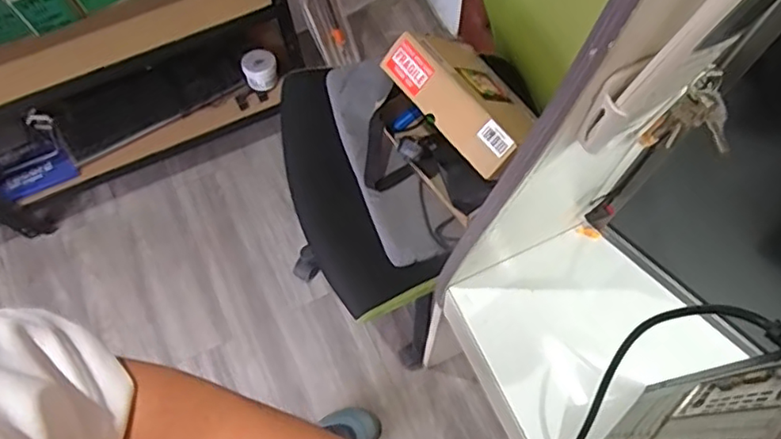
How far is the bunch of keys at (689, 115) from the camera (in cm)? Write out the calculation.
Opposite edges: (639, 141), (727, 141)
Real size ≈ 6.7 cm
Size in the image = 727 - 639 = 88 px
Focal length ≈ 600 px
Distance from the camera = focal length · real size / size in the image = 600 · 6.7 / 88 = 45.7 cm
